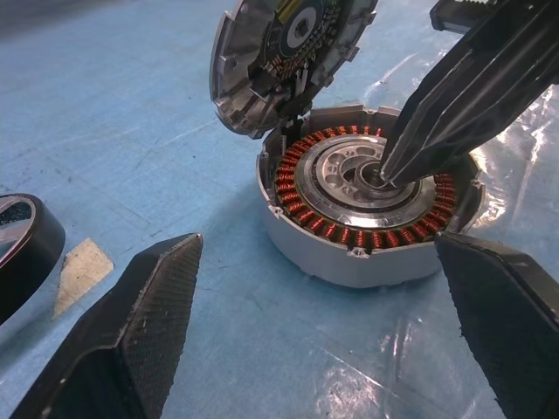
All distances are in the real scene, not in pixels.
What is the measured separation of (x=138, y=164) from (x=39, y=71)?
16.0cm

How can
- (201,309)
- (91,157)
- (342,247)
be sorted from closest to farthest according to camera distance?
(342,247)
(201,309)
(91,157)

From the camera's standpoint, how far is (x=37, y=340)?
0.128 m

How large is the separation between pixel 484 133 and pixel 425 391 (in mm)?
88

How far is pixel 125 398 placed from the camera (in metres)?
0.060

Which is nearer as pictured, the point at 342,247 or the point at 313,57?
the point at 342,247

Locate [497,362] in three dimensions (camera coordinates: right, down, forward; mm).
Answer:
(47, 32, 72)

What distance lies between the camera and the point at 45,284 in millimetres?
144

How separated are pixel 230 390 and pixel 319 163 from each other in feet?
0.310

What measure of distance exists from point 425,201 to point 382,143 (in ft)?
0.126

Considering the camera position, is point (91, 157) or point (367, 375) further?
point (91, 157)

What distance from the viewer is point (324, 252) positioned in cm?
12.0

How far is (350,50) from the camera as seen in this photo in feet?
0.507

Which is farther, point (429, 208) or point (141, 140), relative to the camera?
point (141, 140)

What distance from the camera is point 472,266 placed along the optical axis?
0.081 meters

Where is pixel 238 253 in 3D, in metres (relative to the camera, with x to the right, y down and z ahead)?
(-0.018, 0.018, 0.154)

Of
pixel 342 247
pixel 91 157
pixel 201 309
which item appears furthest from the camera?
pixel 91 157

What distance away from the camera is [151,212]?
0.559 feet

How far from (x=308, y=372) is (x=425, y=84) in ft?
0.370

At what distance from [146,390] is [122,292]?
1.9cm

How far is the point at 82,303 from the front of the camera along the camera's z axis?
0.138 m

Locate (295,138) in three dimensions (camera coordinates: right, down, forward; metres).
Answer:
(0.008, -0.037, 0.166)

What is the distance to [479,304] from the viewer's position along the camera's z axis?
0.077 meters
